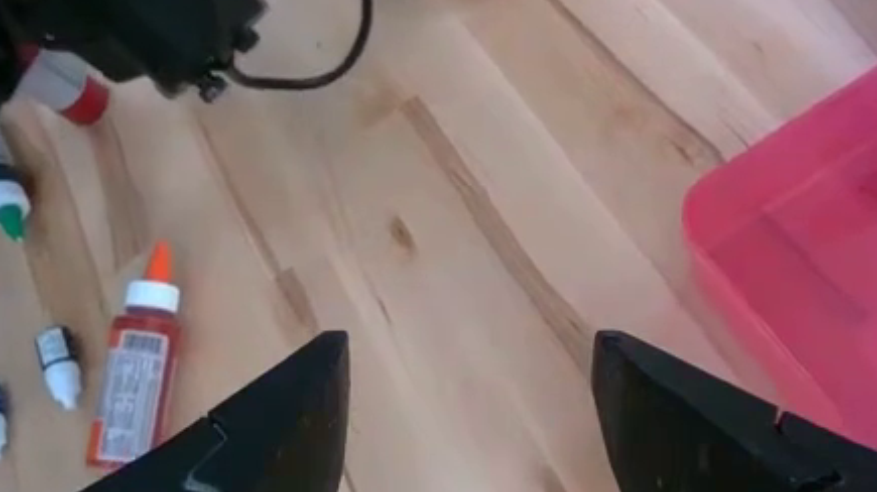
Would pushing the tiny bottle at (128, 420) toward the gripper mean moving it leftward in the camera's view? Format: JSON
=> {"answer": "no"}
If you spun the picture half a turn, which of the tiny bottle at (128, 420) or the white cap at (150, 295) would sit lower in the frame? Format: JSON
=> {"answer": "the white cap"}
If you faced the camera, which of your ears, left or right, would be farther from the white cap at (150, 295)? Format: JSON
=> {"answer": "left"}
